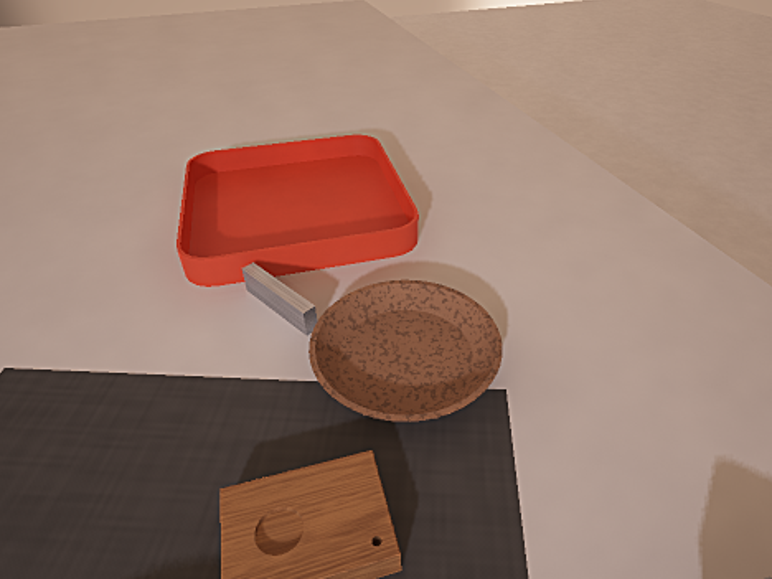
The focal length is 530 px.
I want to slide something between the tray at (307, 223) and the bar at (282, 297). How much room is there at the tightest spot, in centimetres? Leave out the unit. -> 0.6
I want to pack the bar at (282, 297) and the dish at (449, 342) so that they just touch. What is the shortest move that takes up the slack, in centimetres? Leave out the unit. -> 0.7
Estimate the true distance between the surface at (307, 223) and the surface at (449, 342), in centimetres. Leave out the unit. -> 18.3
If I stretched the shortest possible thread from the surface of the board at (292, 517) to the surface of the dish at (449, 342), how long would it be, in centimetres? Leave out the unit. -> 1.7
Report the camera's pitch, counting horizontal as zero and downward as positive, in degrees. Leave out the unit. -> 40
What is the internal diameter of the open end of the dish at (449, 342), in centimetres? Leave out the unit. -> 11.0
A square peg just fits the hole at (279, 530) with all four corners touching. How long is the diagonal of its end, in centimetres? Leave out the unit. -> 2.2
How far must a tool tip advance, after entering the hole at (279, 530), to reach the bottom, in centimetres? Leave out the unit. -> 0.3
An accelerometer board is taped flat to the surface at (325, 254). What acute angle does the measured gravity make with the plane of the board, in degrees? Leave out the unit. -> 0
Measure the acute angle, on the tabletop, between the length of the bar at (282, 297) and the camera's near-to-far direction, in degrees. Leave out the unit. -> 44
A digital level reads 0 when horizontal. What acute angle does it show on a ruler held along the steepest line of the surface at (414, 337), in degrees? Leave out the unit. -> 0
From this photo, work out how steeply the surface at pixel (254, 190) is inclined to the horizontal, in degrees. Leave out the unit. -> 0
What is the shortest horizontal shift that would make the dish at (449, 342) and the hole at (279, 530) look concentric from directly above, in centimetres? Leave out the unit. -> 12.8
